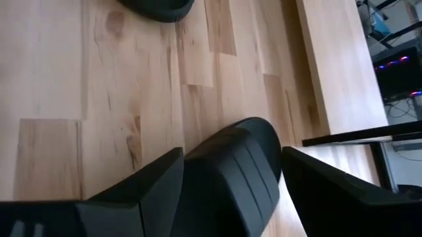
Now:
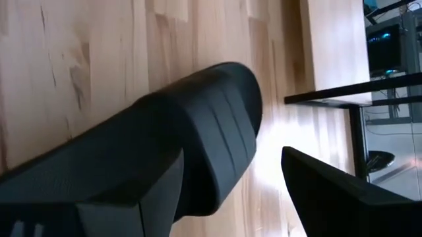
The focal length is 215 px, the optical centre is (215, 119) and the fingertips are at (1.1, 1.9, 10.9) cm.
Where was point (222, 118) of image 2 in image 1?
[248, 173]
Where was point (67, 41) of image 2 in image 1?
[125, 117]
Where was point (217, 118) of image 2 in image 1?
[244, 173]
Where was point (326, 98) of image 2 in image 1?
[343, 141]
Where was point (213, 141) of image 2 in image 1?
[242, 193]
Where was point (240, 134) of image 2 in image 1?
[264, 183]
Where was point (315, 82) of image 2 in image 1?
[329, 125]
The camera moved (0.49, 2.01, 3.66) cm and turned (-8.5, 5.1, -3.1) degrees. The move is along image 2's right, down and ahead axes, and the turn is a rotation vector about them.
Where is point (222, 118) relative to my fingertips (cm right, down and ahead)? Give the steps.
Match in image 1: (248, 173)
Lens distortion: small
Without the rotation = (248, 173) rotated by (8.5, -5.1, 3.1) degrees = (226, 141)
Parallax in y = 141 - 118 = 23 px
Pixels from centre = 141 - 119 = 22 px
Depth = (focal length * move down - pixels from centre * move ahead) / parallax = (215 * 2.01 - 22 * 3.66) / 23 = (432.15 - 80.52) / 23 = 351.63 / 23 = 15.3 cm
Right of the camera = (x - centre x) * depth / focal length = (222 - 215) * 15.3 / 215 = 0.5 cm
Down from the camera = (y - centre y) * depth / focal length = (118 - 119) * 15.3 / 215 = -0.1 cm
Offset = (right, down, depth) - fingertips = (0.5, -0.1, 15.3) - (1.1, 1.9, 10.9) = (-0.6, -2.0, 4.4) cm
If I closed now, would that point be between the fingertips? no
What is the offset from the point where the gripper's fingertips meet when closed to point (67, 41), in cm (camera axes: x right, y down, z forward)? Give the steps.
Match in image 1: (125, 117)
Lens distortion: small
Without the rotation = (125, 117) rotated by (8.5, -5.1, 3.1) degrees = (101, 78)
Parallax in y = 78 - 41 = 37 px
Pixels from centre = 78 - 119 = -41 px
Depth = (focal length * move down - pixels from centre * move ahead) / parallax = (215 * 2.01 - (-41) * 3.66) / 37 = (432.15 - (-150.06)) / 37 = 582.21 / 37 = 15.7 cm
Right of the camera ≈ -11.0 cm
Down from the camera ≈ -5.8 cm
Offset = (right, down, depth) - fingertips = (-11.0, -5.8, 15.7) - (1.1, 1.9, 10.9) = (-12.1, -7.7, 4.8) cm
If I closed now, would that point be between the fingertips? no
